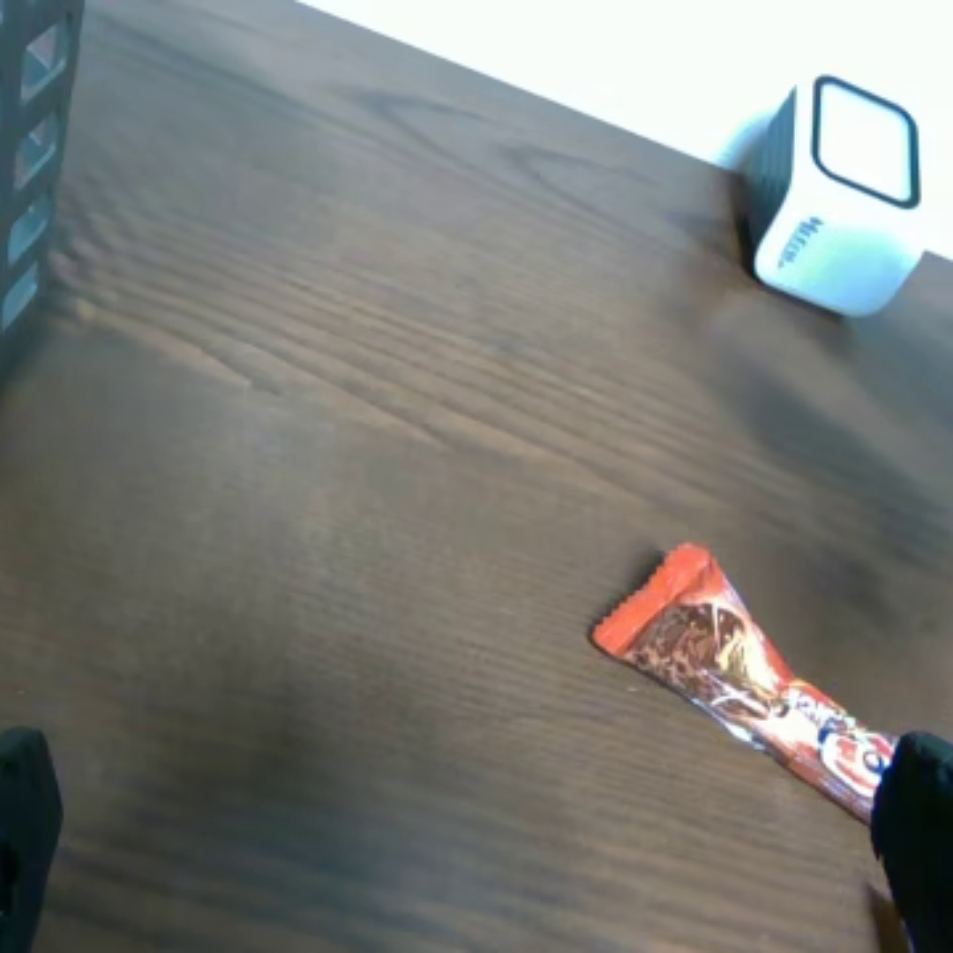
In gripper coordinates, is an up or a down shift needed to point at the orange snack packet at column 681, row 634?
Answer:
down
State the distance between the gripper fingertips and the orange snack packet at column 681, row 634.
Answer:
8.4 inches
